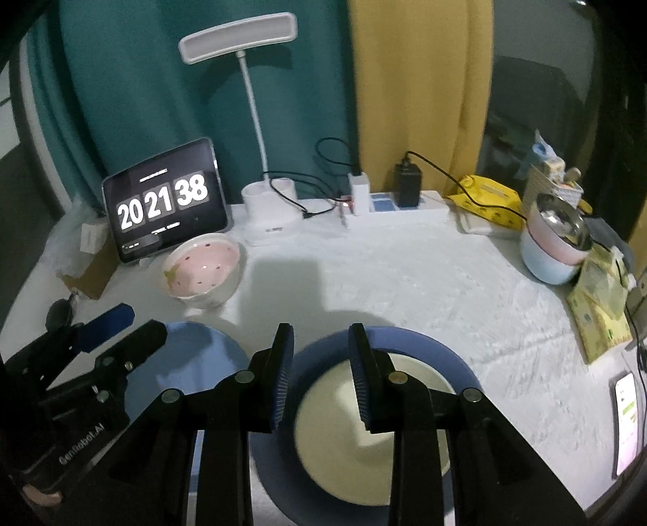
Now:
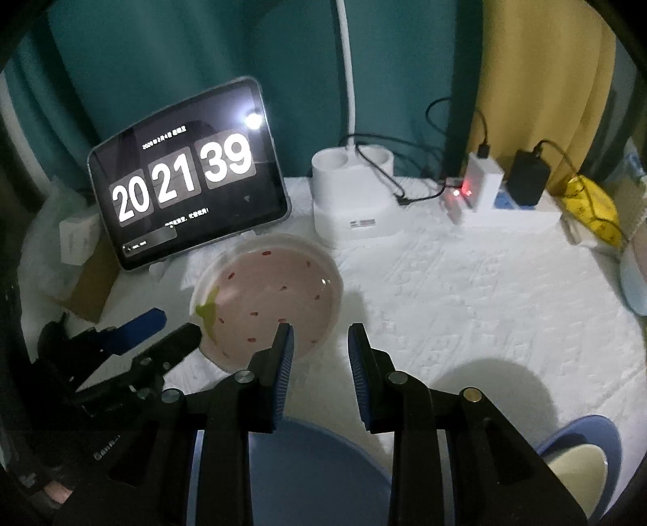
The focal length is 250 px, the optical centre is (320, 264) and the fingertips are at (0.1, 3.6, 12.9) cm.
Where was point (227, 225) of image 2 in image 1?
[191, 233]
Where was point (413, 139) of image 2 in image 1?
[316, 170]
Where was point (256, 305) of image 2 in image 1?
[201, 277]
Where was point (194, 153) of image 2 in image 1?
[171, 186]
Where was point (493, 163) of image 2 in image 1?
[365, 177]
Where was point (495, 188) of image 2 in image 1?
[365, 195]
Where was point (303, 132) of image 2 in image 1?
[239, 171]
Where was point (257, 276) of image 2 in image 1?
[202, 260]
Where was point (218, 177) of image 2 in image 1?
[186, 202]
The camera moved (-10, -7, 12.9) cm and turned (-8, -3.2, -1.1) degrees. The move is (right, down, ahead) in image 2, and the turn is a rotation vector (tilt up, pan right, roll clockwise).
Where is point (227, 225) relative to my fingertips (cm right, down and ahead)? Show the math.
Match in image 1: (191, 233)
Lens distortion: too large to triangulate
Estimated depth: about 27.6 cm
Right of the camera: about -10.9 cm
Down from the camera: about -4.5 cm
From the fingertips = (right, down, depth) - fingertips = (-10.9, -4.5, 27.6) - (0.1, 3.6, 12.9) = (-11.0, -8.1, 14.7) cm
Is that point where the fingertips would close? no
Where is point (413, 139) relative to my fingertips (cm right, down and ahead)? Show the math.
Match in image 1: (316, 170)
Lens distortion: too large to triangulate
Estimated depth: about 27.3 cm
Right of the camera: about 11.9 cm
Down from the camera: about -15.9 cm
From the fingertips = (right, down, depth) - fingertips = (11.9, -15.9, 27.3) - (0.1, 3.6, 12.9) = (11.8, -19.5, 14.4) cm
Is that point where the fingertips would close? no
